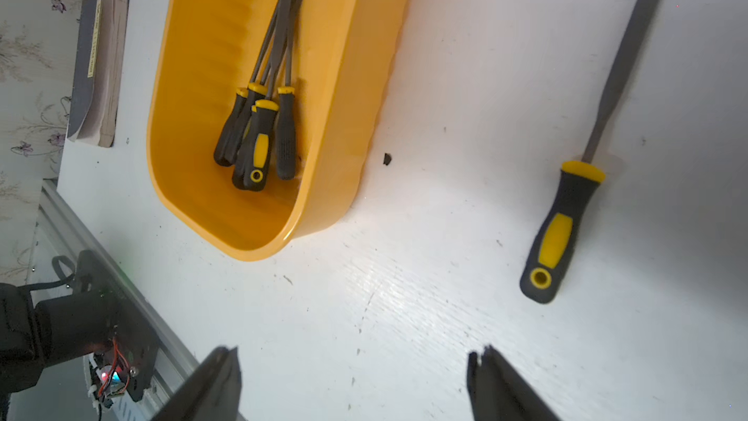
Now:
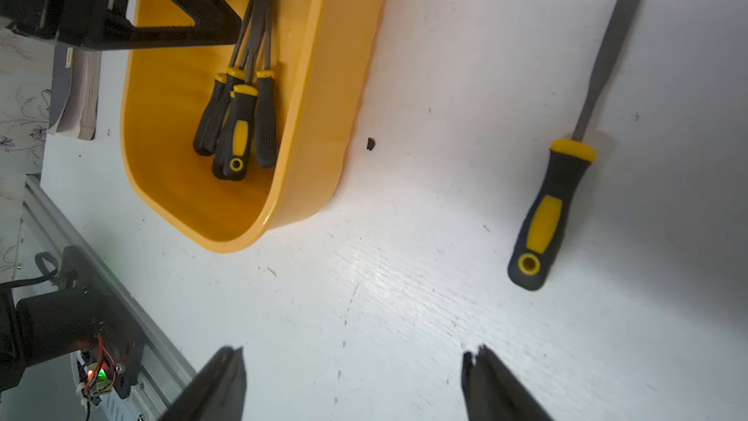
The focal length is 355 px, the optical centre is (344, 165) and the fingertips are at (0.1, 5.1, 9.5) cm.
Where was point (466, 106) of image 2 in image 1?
[480, 126]
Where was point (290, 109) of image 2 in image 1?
[313, 125]
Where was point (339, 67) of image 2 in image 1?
[360, 87]
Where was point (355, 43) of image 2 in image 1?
[375, 64]
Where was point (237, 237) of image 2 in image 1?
[261, 247]
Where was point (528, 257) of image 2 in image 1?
[539, 272]
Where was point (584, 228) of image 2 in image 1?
[593, 244]
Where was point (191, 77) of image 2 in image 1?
[213, 91]
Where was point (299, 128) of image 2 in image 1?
[324, 144]
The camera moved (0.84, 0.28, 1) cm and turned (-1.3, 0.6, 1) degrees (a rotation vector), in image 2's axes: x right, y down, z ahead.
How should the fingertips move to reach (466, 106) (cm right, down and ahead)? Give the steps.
Same point in image 1: (480, 126)
Lens distortion: small, but non-square pixels can throw off triangulation
Depth by eye: about 17.6 cm
Right of the camera = (x - centre x) * depth / focal length = (466 - 344) * 17.6 / 355 = 6.0 cm
Down from the camera = (y - centre y) * depth / focal length = (106 - 165) * 17.6 / 355 = -2.9 cm
Offset = (right, down, depth) - fingertips = (6.0, -2.9, 17.6) - (0.1, 5.1, 9.5) = (5.9, -8.0, 8.1) cm
If I closed now, would that point be between the fingertips? no
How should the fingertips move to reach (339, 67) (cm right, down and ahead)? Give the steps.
Same point in image 1: (360, 87)
Lens distortion: small
Without the rotation = (360, 87) rotated by (1.3, -0.6, -1) degrees = (355, 78)
Shift in x = 355 - 339 = 16 px
Pixels from centre = 355 - 344 = 11 px
Depth = (focal length * move right - pixels from centre * move ahead) / shift = (355 * 0.84 - 11 * 1) / 16 = (298.2 - 11) / 16 = 287.2 / 16 = 17.9 cm
Right of the camera: about -0.3 cm
Down from the camera: about -4.6 cm
Offset = (right, down, depth) - fingertips = (-0.3, -4.6, 17.9) - (0.1, 5.1, 9.5) = (-0.4, -9.7, 8.4) cm
If I closed now, would that point be between the fingertips? no
